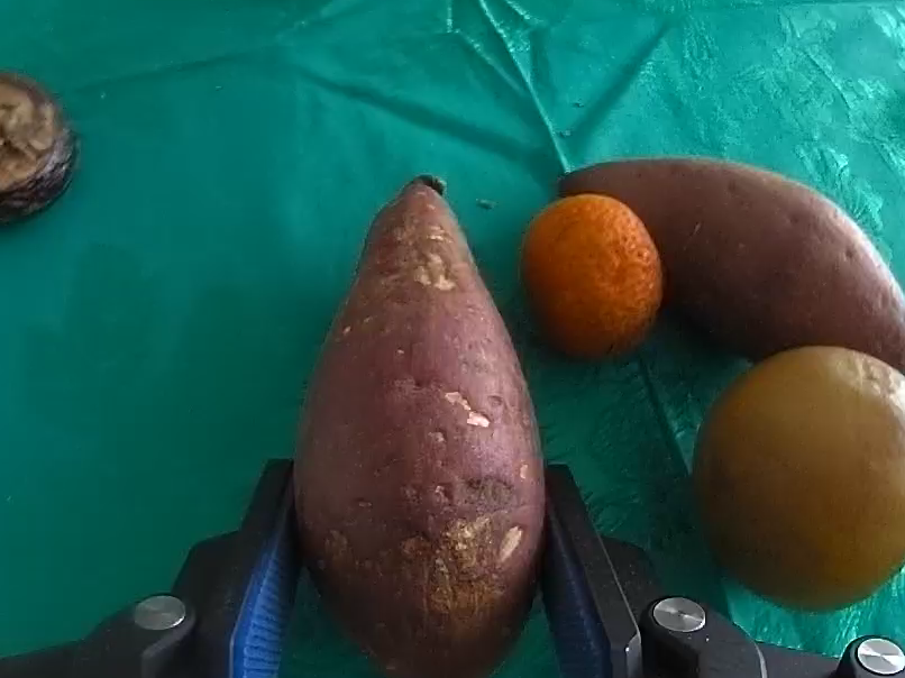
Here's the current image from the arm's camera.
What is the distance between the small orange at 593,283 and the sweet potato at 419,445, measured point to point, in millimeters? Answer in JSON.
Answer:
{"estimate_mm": 48}
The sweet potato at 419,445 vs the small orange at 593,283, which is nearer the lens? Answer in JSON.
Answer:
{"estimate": "sweet potato"}
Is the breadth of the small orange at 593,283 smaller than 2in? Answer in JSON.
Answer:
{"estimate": true}
